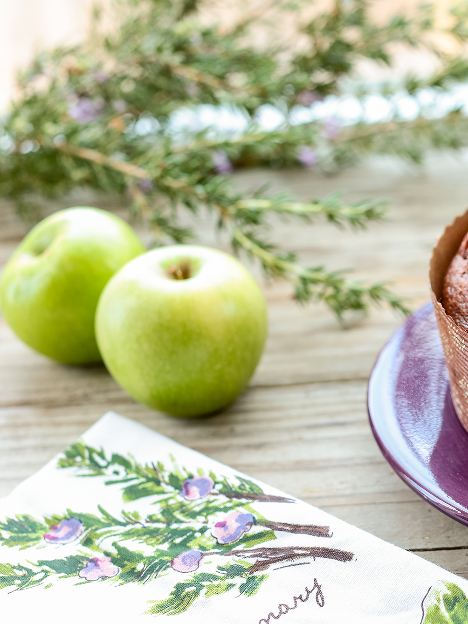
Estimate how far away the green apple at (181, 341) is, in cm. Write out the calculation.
Edges: (95, 330), (267, 330)
Physical size ~ 6.8 cm
Apparent size = 267 - 95 = 172 px
Focal length ~ 2110 px
Distance = focal length * physical size / apparent size = 2110 * 6.8 / 172 = 83.4 cm
